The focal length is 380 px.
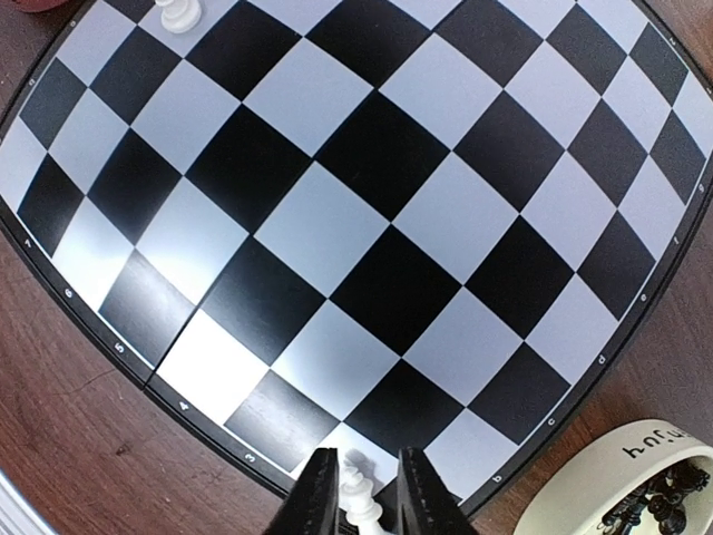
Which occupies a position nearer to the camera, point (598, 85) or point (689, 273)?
point (598, 85)

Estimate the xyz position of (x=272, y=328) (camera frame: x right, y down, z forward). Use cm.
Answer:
(-3.0, 2.1, 12.2)

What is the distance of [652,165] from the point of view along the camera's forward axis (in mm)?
121

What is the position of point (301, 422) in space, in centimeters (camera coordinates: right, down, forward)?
(-2.2, 5.6, 12.5)

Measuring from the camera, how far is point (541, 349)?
12.5 cm

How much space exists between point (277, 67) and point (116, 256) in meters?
0.09

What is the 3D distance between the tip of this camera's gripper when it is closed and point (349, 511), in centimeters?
4.6

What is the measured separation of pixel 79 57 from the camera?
4.34 inches

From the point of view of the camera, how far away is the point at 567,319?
12.5 cm

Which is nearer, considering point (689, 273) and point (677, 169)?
point (677, 169)

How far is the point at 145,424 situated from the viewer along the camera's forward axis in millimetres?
140

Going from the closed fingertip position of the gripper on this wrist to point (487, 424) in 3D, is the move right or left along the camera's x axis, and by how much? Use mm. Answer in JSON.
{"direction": "right", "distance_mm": 45}

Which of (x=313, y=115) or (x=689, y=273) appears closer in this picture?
(x=313, y=115)

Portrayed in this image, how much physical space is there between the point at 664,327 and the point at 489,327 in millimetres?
109

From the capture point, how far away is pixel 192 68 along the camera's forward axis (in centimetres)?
11.3

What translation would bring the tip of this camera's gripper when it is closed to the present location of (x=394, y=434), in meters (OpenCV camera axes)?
(0.010, 0.006, 0.034)

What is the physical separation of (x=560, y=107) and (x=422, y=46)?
0.06 meters

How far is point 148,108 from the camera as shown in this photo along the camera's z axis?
11.4 cm

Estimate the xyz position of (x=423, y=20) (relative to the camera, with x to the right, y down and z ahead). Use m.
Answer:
(0.022, -0.087, 0.115)

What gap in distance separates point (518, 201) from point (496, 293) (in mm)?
33

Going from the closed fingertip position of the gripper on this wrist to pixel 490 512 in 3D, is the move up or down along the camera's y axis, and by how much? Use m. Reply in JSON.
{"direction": "down", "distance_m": 0.066}

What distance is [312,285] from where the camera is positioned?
12.1 centimetres

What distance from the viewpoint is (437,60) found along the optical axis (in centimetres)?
11.6

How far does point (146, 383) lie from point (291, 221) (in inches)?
3.30

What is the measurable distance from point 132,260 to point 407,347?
10.2 cm
